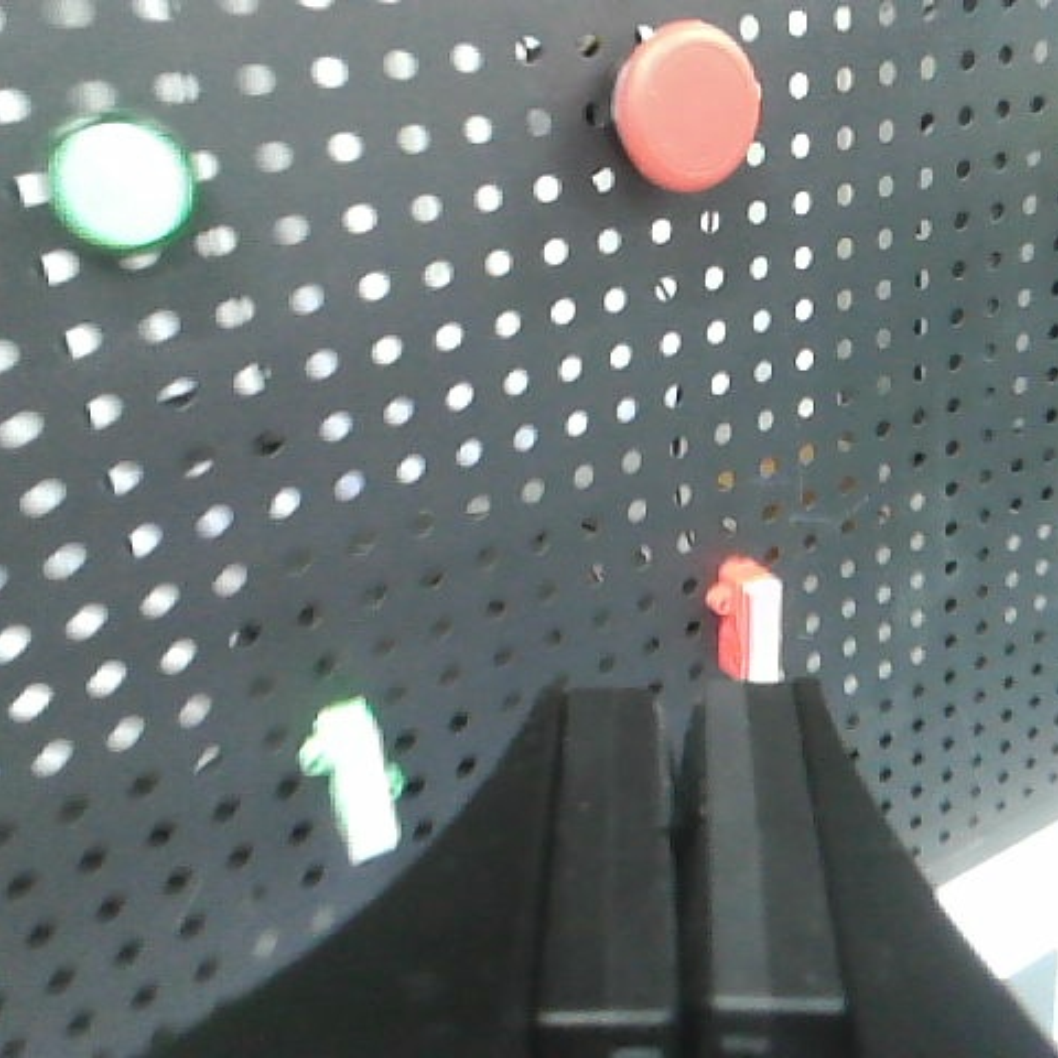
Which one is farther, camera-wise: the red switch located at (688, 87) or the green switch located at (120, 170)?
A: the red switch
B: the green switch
A
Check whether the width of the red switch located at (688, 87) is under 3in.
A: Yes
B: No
A
